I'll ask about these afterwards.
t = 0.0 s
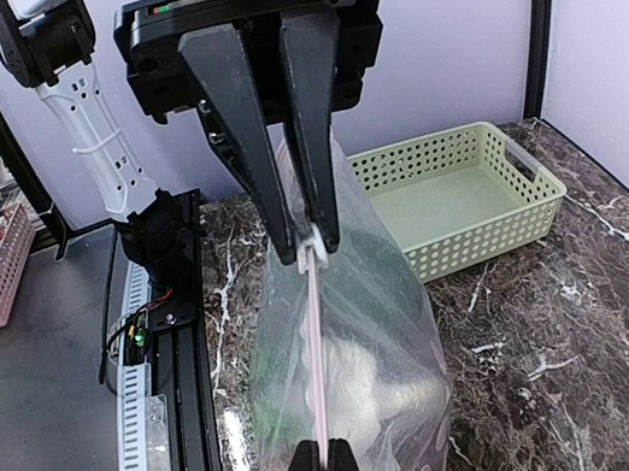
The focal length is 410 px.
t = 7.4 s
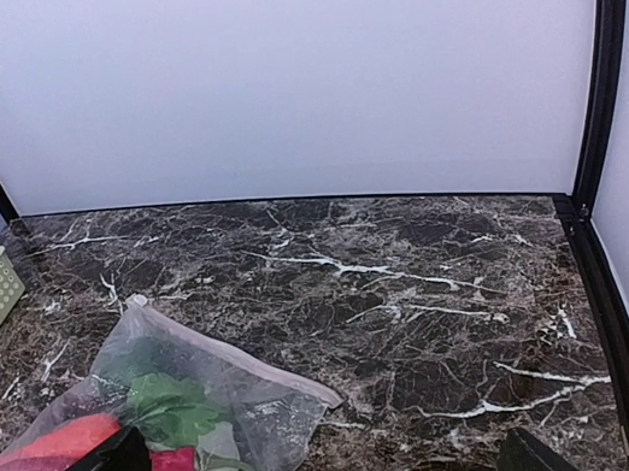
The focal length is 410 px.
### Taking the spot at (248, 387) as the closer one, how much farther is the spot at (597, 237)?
0.106 m

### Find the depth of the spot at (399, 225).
0.524 m

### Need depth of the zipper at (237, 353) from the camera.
0.394 m

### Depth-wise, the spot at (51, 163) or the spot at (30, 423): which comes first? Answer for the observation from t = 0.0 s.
the spot at (30, 423)

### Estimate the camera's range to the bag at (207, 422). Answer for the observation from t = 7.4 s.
0.296 m

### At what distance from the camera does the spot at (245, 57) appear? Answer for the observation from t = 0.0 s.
0.119 m

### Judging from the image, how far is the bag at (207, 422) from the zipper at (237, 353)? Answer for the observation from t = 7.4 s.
0.103 m

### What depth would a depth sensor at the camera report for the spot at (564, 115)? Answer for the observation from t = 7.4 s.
0.473 m

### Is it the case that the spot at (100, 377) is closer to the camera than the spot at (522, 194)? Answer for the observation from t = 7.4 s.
yes

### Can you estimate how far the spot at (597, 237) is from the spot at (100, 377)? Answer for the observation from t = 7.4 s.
0.597 m

